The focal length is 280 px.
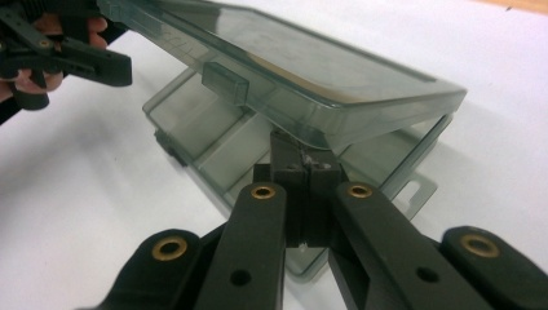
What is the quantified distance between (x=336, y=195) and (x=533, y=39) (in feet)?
0.809

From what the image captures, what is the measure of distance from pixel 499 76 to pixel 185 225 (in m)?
0.260

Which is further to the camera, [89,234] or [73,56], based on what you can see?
[89,234]

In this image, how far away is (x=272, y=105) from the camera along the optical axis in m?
0.095

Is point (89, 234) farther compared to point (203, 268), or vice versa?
point (89, 234)

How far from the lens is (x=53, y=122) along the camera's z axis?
1.144 ft

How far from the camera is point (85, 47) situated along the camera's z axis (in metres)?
0.179

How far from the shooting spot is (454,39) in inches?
9.20

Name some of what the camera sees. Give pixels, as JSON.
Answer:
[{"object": "lifted lid", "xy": [323, 71]}]

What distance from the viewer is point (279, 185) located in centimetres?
7.8

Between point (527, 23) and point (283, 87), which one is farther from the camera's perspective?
point (527, 23)

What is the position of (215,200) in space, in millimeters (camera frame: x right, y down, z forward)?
(-46, 36, 221)

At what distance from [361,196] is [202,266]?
0.138 feet

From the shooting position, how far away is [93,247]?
0.232 meters

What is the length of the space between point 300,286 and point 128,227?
151 millimetres

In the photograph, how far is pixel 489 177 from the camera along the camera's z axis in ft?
0.567

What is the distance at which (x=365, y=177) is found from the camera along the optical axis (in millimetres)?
194

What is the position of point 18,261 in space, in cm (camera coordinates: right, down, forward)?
(-22.6, 9.5, 24.8)
